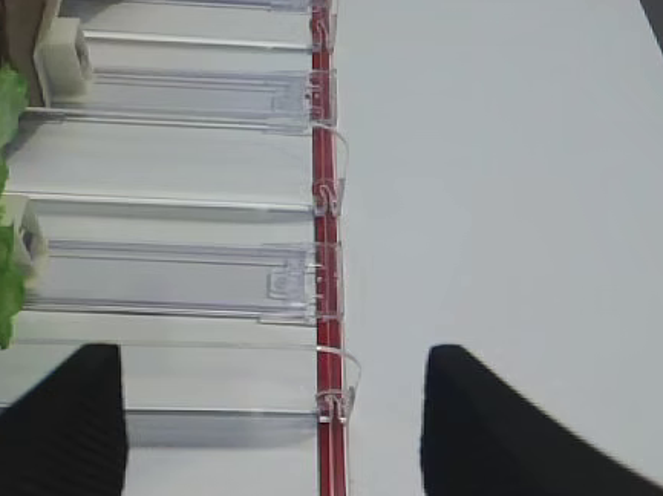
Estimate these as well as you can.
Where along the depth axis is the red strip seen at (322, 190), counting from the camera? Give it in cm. Around 36.7 centimeters.
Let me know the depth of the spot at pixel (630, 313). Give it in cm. Around 34.5 centimeters.
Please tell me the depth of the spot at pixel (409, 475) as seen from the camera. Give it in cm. Around 29.1 centimeters.
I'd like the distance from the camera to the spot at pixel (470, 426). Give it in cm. Around 10.0 centimeters.
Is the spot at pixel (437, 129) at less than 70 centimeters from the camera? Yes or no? Yes.
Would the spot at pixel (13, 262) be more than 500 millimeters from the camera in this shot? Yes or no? No.
